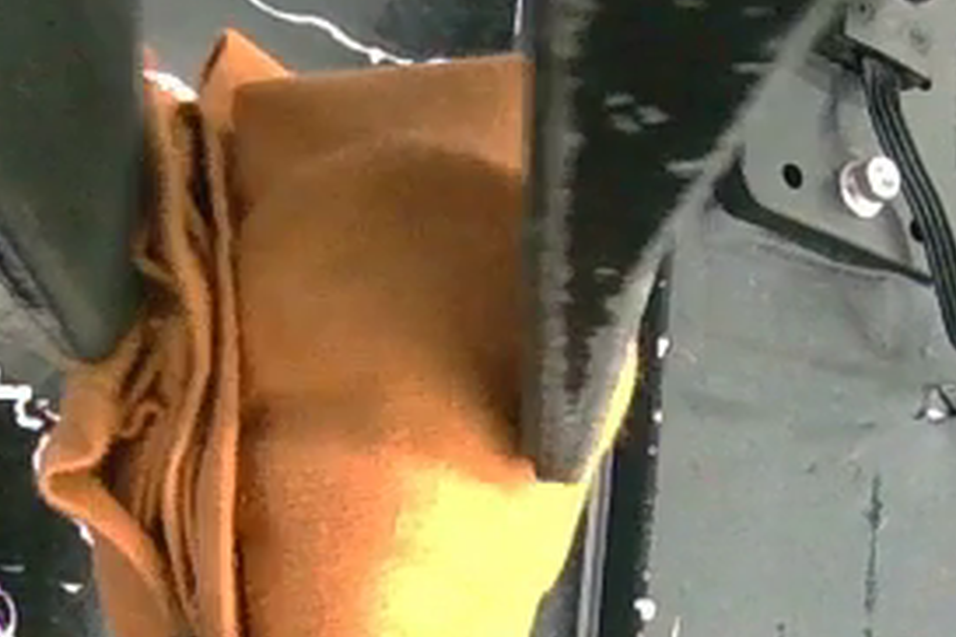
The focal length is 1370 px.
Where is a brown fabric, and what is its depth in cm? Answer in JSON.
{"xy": [288, 467], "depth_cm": 13.4}
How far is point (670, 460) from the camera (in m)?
0.288
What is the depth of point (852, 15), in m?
0.311
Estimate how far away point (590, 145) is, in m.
0.086
